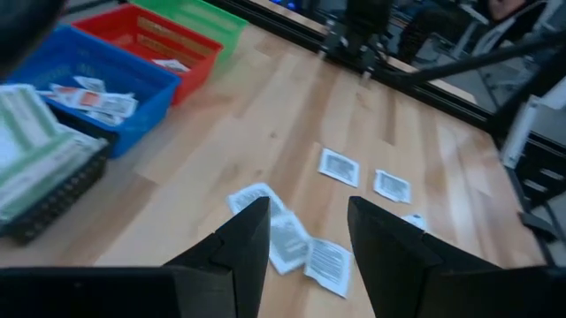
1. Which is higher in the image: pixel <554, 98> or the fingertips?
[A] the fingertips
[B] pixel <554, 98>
B
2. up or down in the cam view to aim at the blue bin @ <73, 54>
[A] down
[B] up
B
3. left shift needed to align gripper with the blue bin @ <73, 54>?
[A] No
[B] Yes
B
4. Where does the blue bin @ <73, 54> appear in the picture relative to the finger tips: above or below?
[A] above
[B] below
A
